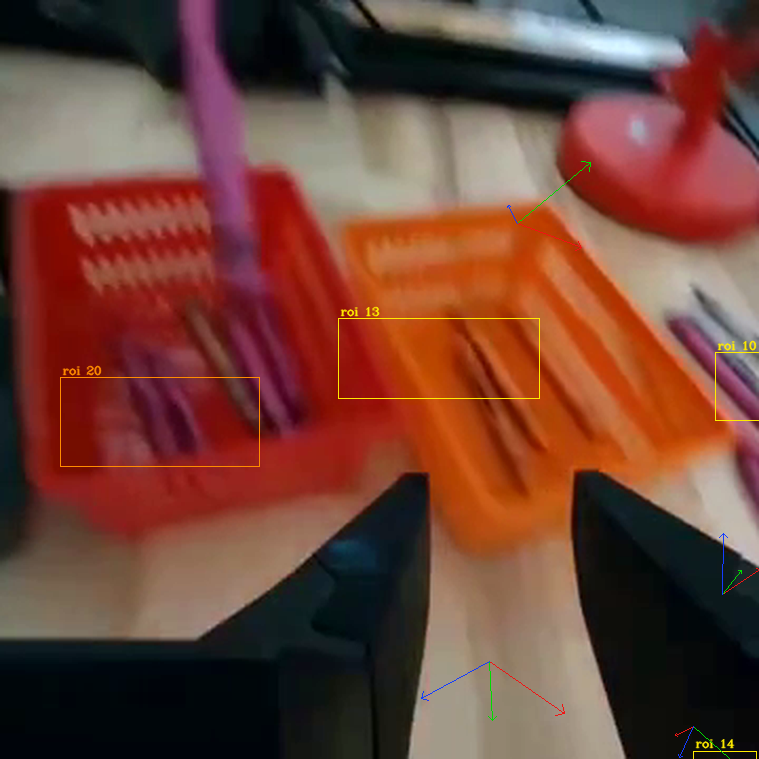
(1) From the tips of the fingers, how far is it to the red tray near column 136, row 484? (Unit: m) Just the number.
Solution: 0.140
